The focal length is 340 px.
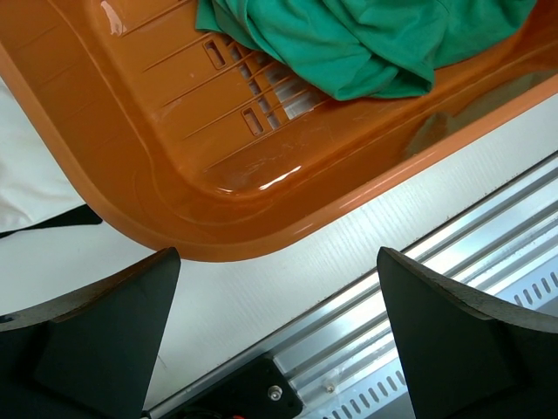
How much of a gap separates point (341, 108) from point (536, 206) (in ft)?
0.738

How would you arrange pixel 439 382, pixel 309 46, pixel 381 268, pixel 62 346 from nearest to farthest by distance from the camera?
pixel 62 346
pixel 439 382
pixel 381 268
pixel 309 46

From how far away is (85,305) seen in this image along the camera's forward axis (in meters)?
0.085

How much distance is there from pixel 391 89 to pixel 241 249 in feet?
0.694

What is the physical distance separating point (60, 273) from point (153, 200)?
19.4 centimetres

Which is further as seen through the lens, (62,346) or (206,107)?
(206,107)

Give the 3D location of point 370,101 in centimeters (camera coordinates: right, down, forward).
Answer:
(7.8, -9.9, 29.9)

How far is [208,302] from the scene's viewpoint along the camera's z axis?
1.084 feet

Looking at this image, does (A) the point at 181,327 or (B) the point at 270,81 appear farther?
(A) the point at 181,327

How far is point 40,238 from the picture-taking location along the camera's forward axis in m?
0.314

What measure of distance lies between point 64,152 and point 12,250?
23.5cm

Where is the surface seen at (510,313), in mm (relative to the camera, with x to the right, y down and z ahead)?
(52, 22, 77)

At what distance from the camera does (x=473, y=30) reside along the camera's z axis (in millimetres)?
284

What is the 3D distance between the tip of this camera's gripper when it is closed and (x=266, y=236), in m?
0.012

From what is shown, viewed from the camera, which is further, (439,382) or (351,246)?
(351,246)

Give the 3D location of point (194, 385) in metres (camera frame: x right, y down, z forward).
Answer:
(-0.086, 0.170, 0.339)

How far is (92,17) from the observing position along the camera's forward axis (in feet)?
0.892

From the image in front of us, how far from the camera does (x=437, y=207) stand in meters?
0.335

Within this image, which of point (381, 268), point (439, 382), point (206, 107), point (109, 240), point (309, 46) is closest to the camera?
point (439, 382)

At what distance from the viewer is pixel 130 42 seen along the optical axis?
280mm

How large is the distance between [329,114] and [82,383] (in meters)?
0.269

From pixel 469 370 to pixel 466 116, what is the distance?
154 mm

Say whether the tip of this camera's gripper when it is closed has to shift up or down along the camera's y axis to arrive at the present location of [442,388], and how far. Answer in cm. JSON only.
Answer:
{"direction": "down", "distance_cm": 2.9}

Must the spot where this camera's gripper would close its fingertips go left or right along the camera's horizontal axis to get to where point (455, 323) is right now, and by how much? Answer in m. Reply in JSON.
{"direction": "right", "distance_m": 0.045}

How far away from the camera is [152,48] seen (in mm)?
282

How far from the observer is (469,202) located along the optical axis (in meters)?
0.337

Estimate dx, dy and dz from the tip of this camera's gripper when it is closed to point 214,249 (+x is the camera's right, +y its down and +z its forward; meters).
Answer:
(-0.029, -0.002, 0.007)
